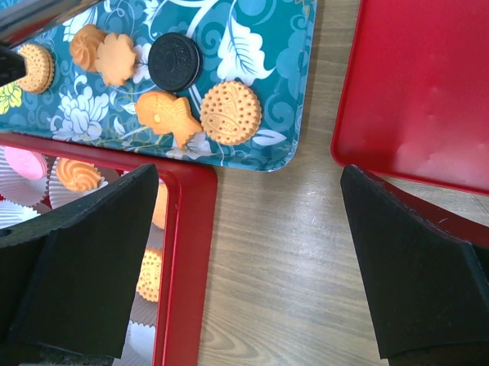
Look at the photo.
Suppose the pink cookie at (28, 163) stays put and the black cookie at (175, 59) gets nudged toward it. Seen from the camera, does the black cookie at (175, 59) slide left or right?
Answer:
left
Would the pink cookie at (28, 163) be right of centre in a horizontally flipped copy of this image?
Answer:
yes
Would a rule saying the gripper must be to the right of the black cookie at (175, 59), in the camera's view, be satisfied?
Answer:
yes
